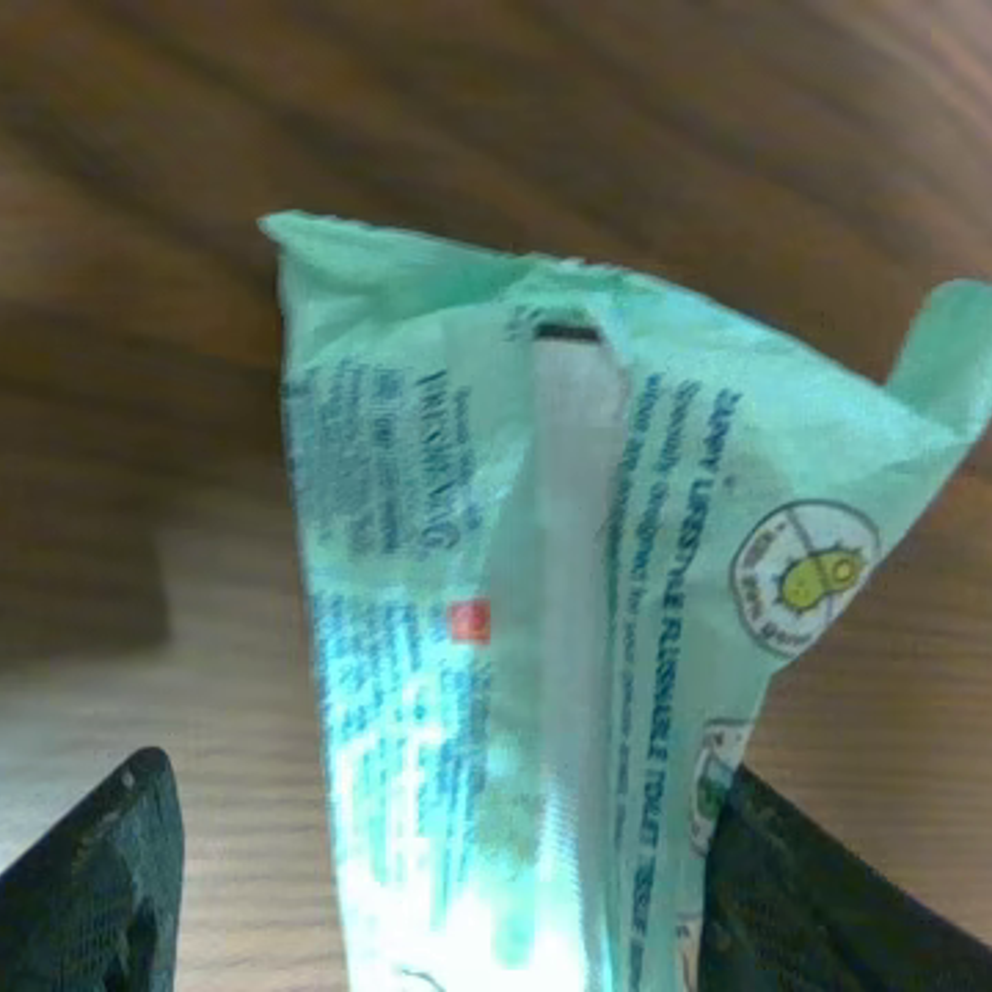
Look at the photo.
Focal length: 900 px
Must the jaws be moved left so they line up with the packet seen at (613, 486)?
no

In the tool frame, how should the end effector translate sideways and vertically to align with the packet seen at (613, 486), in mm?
It's 22 mm to the right and 35 mm up in the gripper's frame.

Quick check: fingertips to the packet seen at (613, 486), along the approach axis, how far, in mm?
Roughly 9 mm ahead of the tips.

